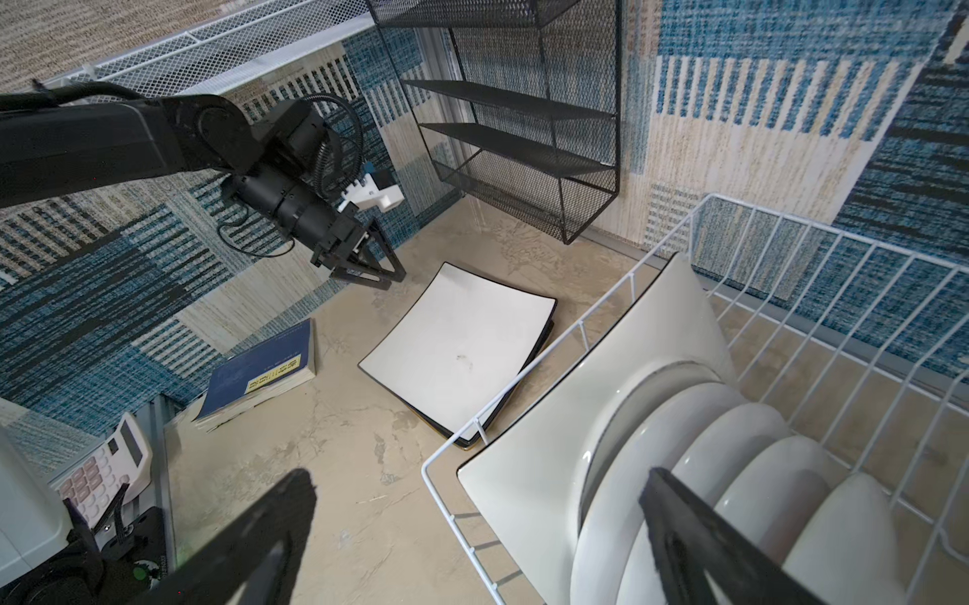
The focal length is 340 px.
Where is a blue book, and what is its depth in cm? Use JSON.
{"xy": [274, 366], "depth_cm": 56.3}
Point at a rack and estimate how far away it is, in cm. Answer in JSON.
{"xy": [526, 78], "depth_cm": 55.4}
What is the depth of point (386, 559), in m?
0.361
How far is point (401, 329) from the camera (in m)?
0.524
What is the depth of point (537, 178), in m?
0.614
